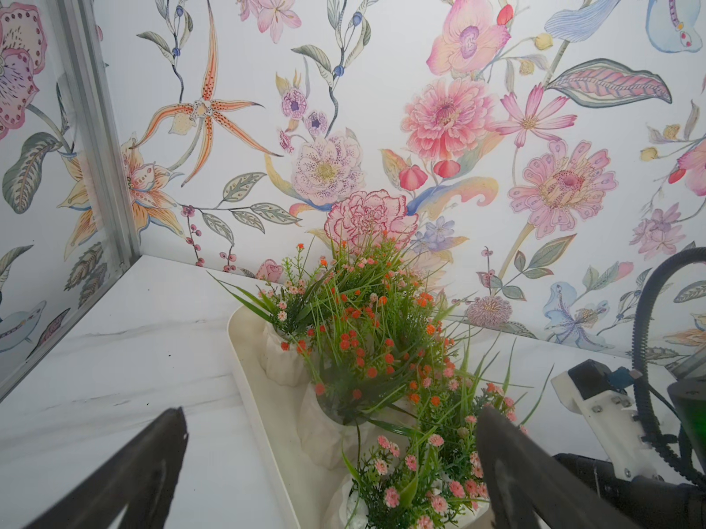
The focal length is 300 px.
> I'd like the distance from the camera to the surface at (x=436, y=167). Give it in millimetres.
Roughly 462 millimetres.
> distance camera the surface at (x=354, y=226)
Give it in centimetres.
About 52.0 centimetres from the camera.
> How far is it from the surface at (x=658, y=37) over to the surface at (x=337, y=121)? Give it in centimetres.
39.9 centimetres or so.
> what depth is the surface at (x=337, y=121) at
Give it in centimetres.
About 43.0 centimetres.
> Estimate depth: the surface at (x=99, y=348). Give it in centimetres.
Roughly 38.9 centimetres from the viewpoint.
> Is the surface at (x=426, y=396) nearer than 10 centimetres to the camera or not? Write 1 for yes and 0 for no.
0
